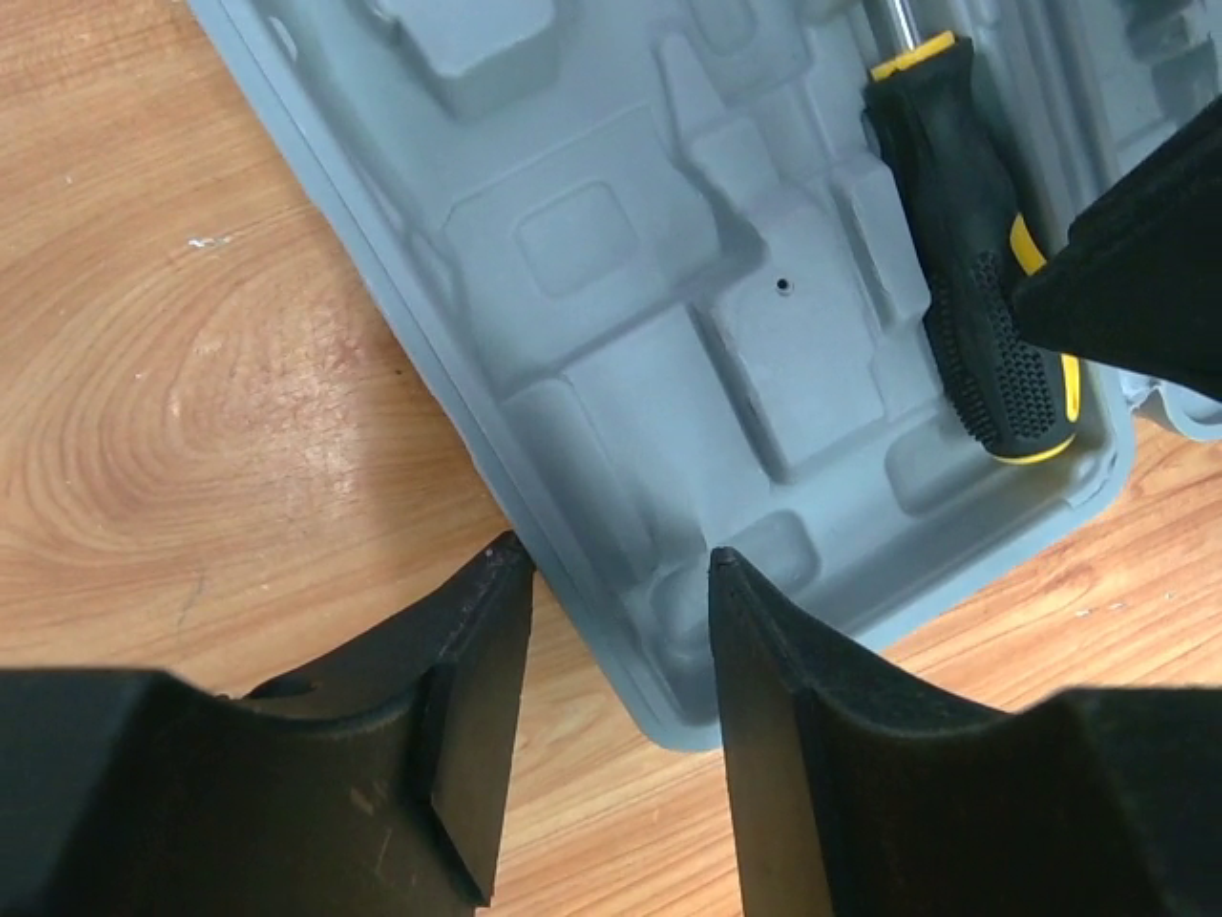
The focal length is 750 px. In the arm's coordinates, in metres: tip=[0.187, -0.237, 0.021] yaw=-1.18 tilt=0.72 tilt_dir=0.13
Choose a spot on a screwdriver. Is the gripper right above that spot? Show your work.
Screwdriver: pixel (1016, 392)
Going straight down, the gripper lands at: (618, 558)
Gap right in the image ≈ 0.075 m
Gap up in the image ≈ 0.034 m
Image right, in the arm's axes = (cos(yaw), sin(yaw)) = (cos(-1.18), sin(-1.18)) = (0.381, -0.925)
Image up, in the arm's axes = (-sin(yaw), cos(yaw)) = (0.925, 0.381)
Move = gap right · image right + gap up · image up = 0.075 · (0.381, -0.925) + 0.034 · (0.925, 0.381) = (0.060, -0.056) m
Target = tip + move = (0.187, -0.237) + (0.060, -0.056) = (0.247, -0.293) m
Distance to move = √(0.060² + (-0.056)²) = 0.082 m
Lined up (within 0.02 m)? 0.082 ≥ 0.02, so no
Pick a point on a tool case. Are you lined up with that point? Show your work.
Tool case: pixel (617, 218)
Going straight down, the gripper lands at: (618, 558)
Gap right in the image ≈ -0.001 m
Gap up in the image ≈ 0.065 m
Image right, in the arm's axes = (cos(yaw), sin(yaw)) = (cos(-1.18), sin(-1.18)) = (0.381, -0.925)
Image up, in the arm's axes = (-sin(yaw), cos(yaw)) = (0.925, 0.381)
Move = gap right · image right + gap up · image up = -0.001 · (0.381, -0.925) + 0.065 · (0.925, 0.381) = (0.060, 0.026) m
Target = tip + move = (0.187, -0.237) + (0.060, 0.026) = (0.247, -0.211) m
Distance to move = √(0.060² + 0.026²) = 0.065 m
Lined up (within 0.02 m)? 0.065 ≥ 0.02, so no
